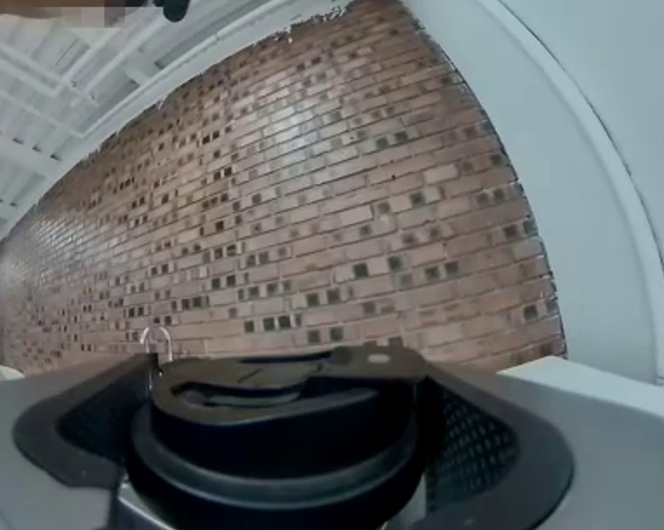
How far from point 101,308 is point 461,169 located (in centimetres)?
181.5

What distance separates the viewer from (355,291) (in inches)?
32.85

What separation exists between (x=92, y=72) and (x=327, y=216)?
186.1cm

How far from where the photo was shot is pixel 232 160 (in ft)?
3.34

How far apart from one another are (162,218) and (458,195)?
1.24 m

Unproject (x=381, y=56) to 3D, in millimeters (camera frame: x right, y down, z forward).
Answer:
(239, -847, 907)

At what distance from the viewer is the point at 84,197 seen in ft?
4.43

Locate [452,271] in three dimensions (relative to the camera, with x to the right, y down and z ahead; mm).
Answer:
(358, 25, 775)

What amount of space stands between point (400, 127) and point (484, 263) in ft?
1.72

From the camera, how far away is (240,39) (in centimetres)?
108.2

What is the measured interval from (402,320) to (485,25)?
0.88 meters

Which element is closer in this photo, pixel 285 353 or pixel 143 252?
pixel 285 353

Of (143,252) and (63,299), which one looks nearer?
(143,252)

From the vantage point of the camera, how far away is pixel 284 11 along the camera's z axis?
1.03 meters

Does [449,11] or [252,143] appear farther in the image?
[252,143]

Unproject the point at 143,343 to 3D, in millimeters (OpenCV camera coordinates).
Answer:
(-835, 381, 995)

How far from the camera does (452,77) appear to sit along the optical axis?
830mm

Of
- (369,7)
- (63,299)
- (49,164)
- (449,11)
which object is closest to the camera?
(449,11)

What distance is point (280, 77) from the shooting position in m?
1.02

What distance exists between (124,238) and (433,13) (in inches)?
70.71

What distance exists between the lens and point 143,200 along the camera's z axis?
3.747 feet

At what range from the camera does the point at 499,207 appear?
758 mm

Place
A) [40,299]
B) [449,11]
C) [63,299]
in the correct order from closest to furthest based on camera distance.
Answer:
1. [449,11]
2. [63,299]
3. [40,299]
